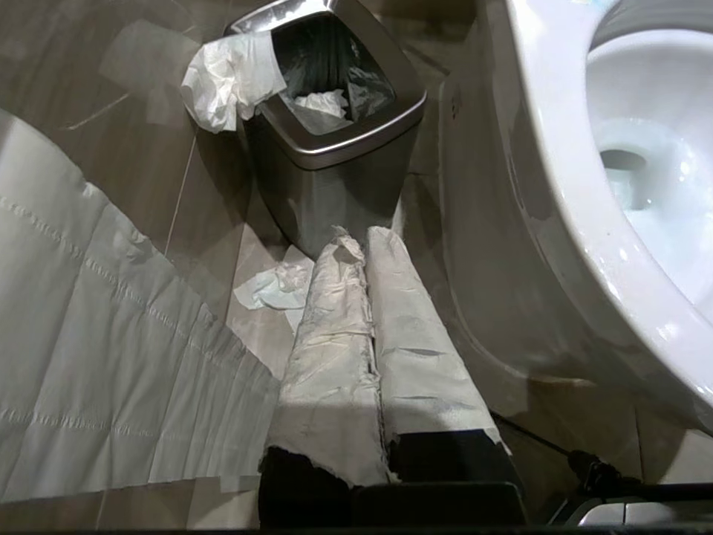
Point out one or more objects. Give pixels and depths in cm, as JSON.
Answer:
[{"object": "bowl", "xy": [552, 186], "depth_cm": 36.1}]

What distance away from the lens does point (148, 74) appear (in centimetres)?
39.3

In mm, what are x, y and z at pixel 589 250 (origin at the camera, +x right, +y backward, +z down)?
(158, -340, -12)

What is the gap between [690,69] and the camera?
1.753ft

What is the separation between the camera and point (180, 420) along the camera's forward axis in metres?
0.265

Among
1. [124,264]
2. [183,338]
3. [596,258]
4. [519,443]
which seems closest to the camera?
[124,264]

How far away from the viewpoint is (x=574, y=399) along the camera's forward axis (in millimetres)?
713

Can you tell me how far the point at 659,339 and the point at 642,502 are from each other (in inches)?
7.94

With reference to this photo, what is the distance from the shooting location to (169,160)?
461 mm

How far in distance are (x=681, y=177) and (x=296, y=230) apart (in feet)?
1.540

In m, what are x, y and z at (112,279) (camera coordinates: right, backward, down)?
(-0.093, -0.177, 0.005)

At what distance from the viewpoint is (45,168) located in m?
0.136

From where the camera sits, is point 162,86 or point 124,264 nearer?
point 124,264

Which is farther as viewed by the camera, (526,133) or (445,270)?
(445,270)

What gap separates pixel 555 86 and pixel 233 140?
17.36 inches

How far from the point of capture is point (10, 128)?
125 mm

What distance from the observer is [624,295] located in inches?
12.93

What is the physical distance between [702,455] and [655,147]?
43.4cm
